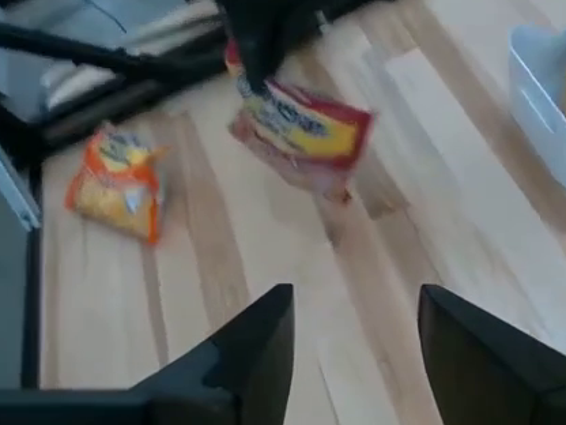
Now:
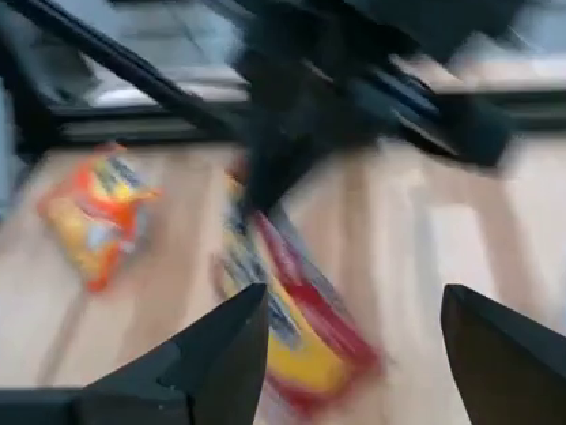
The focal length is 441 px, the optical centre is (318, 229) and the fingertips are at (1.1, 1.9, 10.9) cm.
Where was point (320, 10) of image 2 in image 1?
out of view
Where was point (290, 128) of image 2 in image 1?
[261, 22]
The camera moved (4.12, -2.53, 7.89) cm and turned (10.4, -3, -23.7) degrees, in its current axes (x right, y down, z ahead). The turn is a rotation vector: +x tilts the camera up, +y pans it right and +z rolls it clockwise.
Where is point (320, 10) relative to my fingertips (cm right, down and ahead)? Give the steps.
Same point in image 1: out of view, so can't triangulate
Depth ≈ 16.6 cm
Right of the camera = (x - centre x) · depth / focal length = (320 - 318) · 16.6 / 441 = 0.1 cm
Down from the camera = (y - centre y) · depth / focal length = (10 - 229) · 16.6 / 441 = -8.2 cm
From the fingertips = (right, down, depth) - fingertips = (0.1, -8.2, 16.6) - (1.1, 1.9, 10.9) = (-1.0, -10.1, 5.7) cm
Between the fingers? no
